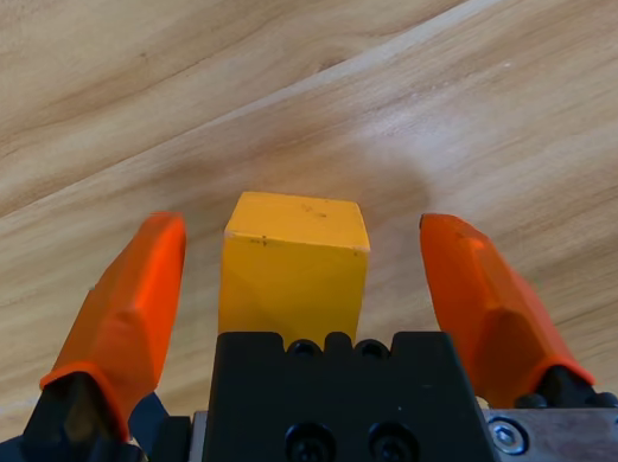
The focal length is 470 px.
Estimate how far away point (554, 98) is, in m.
0.149
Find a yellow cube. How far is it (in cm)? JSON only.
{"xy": [293, 264], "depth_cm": 12.8}
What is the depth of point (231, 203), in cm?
16.5
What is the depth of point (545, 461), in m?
0.071
